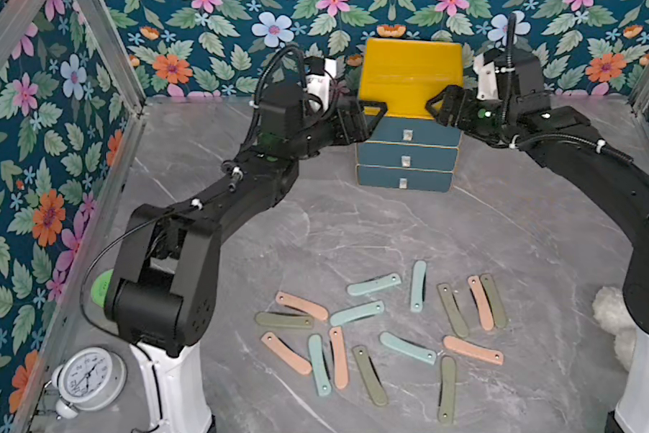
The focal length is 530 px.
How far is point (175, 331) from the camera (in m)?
0.513
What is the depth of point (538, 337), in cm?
88.2
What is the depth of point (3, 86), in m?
0.830
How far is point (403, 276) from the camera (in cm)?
94.7
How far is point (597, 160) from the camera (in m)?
0.614
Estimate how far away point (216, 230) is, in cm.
52.7
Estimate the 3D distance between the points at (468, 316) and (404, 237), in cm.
18.6
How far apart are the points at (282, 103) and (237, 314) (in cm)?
40.5
